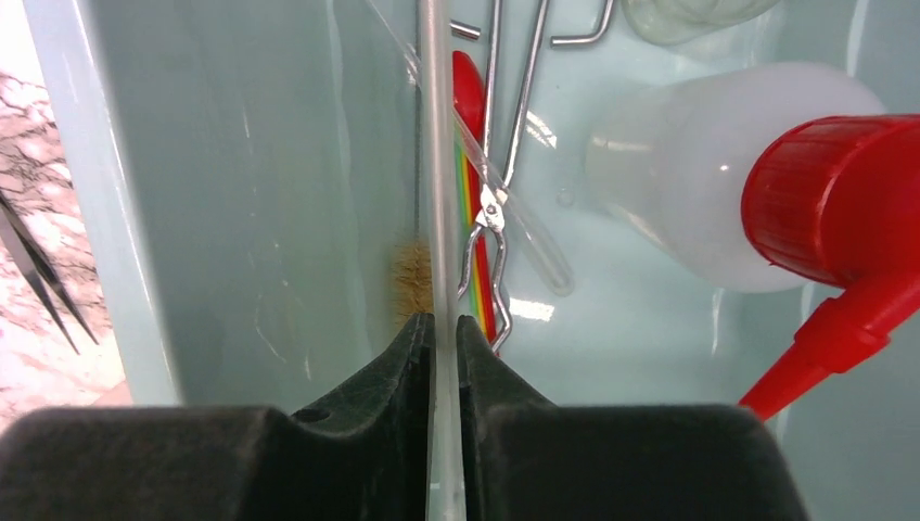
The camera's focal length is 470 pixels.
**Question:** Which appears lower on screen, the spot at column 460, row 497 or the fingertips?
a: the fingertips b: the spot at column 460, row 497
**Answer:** b

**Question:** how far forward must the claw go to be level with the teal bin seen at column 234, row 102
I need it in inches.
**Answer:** 0.7 inches

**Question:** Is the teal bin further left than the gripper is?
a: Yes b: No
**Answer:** a

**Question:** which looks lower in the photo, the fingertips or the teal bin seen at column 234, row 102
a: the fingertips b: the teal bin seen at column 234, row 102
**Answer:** a

